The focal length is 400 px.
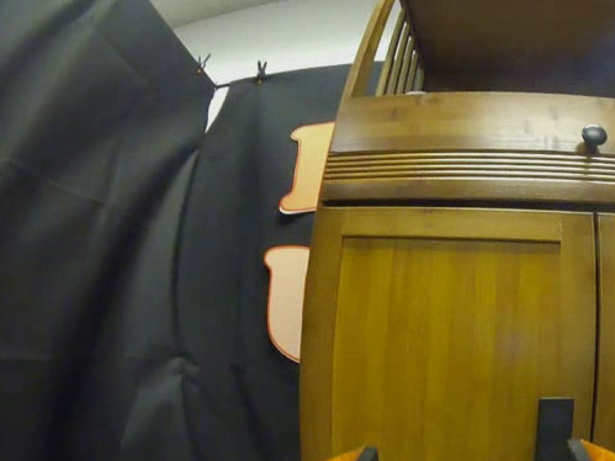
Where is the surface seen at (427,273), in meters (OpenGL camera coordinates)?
(0.112, -0.046, -0.358)

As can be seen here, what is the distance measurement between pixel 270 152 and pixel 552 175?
2.987 feet

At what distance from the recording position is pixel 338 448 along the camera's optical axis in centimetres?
34.5

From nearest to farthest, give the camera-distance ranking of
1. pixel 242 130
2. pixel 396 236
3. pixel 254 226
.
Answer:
pixel 396 236 → pixel 254 226 → pixel 242 130

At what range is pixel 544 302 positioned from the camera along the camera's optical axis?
301 millimetres

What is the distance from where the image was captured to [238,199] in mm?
1152

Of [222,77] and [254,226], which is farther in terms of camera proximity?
[222,77]

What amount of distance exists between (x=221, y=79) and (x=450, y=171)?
1.236m

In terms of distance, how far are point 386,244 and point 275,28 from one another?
69.44 inches

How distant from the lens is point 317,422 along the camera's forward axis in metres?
0.359

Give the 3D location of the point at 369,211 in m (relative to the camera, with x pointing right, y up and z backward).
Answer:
(0.062, 0.022, -0.398)

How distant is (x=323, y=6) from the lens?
1.684 meters

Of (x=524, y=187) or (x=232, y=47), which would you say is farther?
(x=232, y=47)

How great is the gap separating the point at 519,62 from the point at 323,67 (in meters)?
0.653

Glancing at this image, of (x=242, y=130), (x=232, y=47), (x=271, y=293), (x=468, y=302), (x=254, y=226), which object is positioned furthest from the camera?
(x=232, y=47)

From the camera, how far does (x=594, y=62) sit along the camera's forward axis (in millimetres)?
628

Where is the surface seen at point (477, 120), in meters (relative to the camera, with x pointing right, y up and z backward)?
(0.175, 0.142, -0.389)

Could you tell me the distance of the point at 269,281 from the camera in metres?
1.022

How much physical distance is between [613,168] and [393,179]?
230mm

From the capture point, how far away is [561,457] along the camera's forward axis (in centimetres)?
22.4

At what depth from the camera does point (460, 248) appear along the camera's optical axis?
1.147ft

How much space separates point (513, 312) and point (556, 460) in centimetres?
16.1

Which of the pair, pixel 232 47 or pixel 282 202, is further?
pixel 232 47
